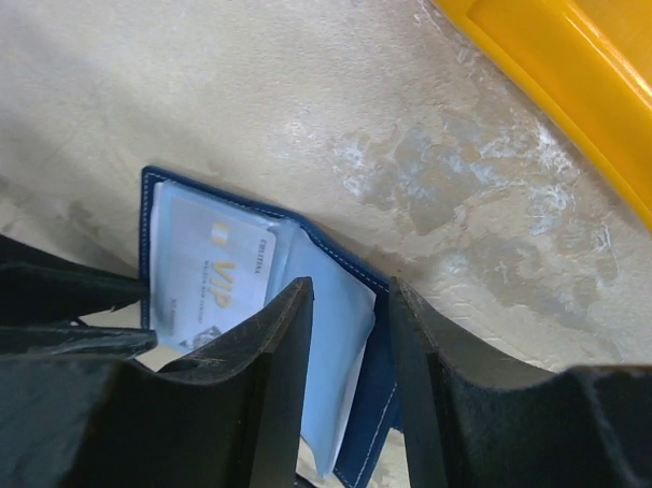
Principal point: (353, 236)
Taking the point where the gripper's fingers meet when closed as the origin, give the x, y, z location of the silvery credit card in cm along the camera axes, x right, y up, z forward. (-6.5, 0.8, 4.9)
